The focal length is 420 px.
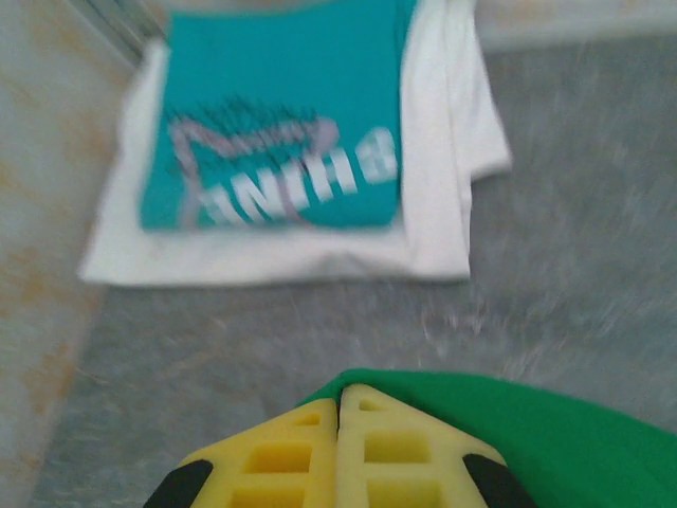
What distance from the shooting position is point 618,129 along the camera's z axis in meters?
0.260

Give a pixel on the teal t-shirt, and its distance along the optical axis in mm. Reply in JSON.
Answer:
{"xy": [280, 115], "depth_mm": 301}

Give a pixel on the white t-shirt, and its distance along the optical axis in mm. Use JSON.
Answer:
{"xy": [443, 211], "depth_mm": 257}

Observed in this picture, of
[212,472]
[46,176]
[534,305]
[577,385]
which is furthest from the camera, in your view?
[46,176]

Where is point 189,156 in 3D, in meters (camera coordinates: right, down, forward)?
(-0.108, -0.074, 0.312)

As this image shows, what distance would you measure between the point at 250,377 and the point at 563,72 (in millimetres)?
300

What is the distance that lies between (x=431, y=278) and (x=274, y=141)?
0.470ft

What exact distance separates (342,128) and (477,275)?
134 millimetres

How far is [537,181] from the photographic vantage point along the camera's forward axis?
0.867 feet

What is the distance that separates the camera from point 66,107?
36.7cm

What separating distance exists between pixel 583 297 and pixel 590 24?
20.4cm

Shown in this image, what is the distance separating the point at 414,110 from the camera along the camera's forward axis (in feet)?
0.904

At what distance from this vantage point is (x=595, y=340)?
0.223m

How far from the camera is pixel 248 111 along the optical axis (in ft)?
1.001

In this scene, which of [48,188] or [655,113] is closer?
[655,113]

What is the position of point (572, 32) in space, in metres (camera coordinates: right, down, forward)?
(0.172, -0.160, 0.296)

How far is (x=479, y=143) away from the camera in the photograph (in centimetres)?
27.4

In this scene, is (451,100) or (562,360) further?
(451,100)

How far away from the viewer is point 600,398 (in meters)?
0.213
